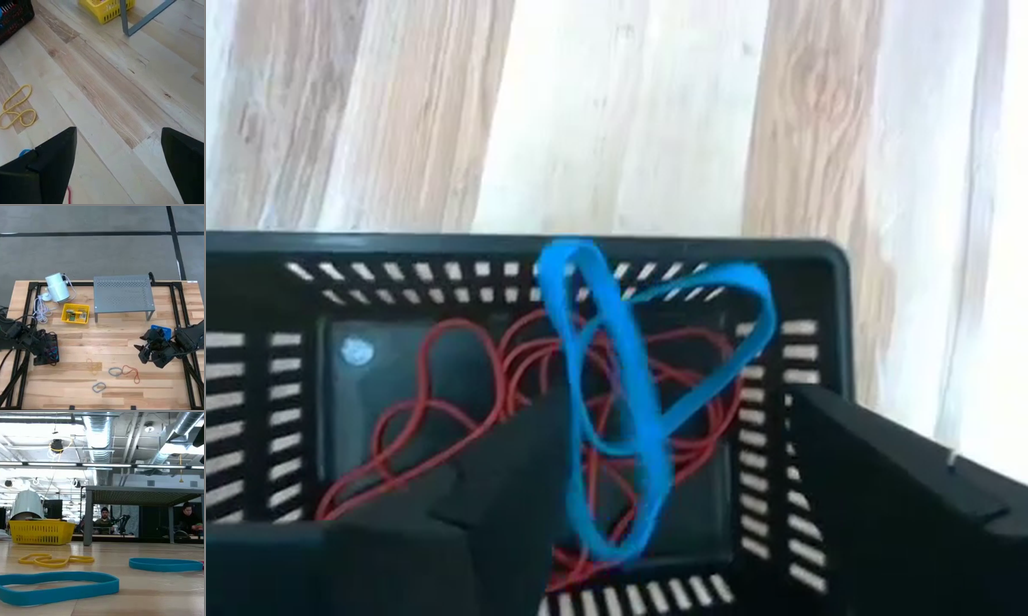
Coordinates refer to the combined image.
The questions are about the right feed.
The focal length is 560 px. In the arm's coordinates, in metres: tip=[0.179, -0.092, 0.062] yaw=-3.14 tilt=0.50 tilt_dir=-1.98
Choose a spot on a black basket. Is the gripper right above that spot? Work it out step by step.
Black basket: at (241, 370)
Where the gripper would land: (625, 396)
Error right in the picture ~ -0.098 m
Error up in the picture ~ 0.007 m
Picture right, in the arm's axes = (cos(yaw), sin(yaw)) = (cos(-3.14), sin(-3.14)) = (-1.000, -0.002)
Picture up, in the arm's axes = (-sin(yaw), cos(yaw)) = (0.002, -1.000)
Move = error right * picture right + error up * picture up = -0.098 * (-1.000, -0.002) + 0.007 * (0.002, -1.000) = (0.098, -0.007) m
Target = tip + move = (0.179, -0.092) + (0.098, -0.007) = (0.277, -0.099) m
Length of the move = sqrt(0.098**2 + (-0.007)**2) = 0.098 m
Lined up (within 0.02 m)? 0.098 >= 0.02, so no
